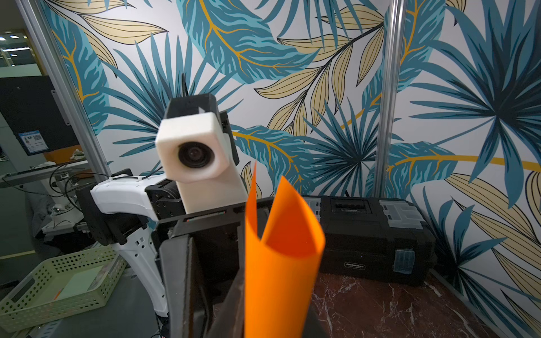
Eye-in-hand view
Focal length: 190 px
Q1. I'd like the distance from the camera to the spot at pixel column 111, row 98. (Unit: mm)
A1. 577

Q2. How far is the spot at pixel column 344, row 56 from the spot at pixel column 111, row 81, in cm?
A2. 72.8

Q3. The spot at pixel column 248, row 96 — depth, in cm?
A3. 62.8

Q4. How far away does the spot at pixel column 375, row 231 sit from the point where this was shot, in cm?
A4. 54.8

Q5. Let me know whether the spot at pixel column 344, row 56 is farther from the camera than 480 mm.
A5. yep

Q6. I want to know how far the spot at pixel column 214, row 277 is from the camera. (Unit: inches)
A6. 5.9

